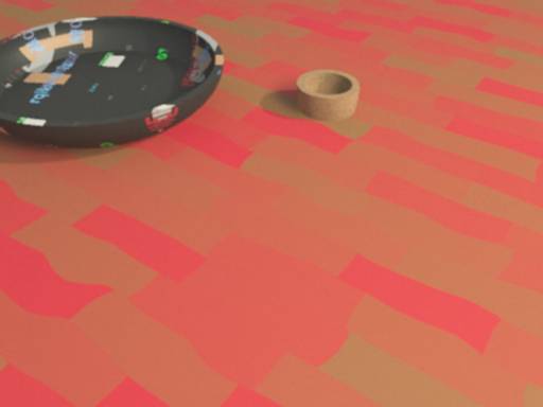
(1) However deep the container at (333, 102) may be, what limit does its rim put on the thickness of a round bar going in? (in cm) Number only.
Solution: 2.3
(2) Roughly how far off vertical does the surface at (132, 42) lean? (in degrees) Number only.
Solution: 41
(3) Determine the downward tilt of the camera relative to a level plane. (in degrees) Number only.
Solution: 38
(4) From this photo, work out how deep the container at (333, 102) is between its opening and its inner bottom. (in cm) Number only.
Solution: 0.9
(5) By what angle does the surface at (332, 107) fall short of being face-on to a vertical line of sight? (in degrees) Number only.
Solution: 87
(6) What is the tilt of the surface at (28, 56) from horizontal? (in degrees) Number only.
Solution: 54
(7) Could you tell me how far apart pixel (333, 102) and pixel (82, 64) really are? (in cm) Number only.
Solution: 14.0
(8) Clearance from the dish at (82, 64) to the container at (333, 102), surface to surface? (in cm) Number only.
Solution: 3.6
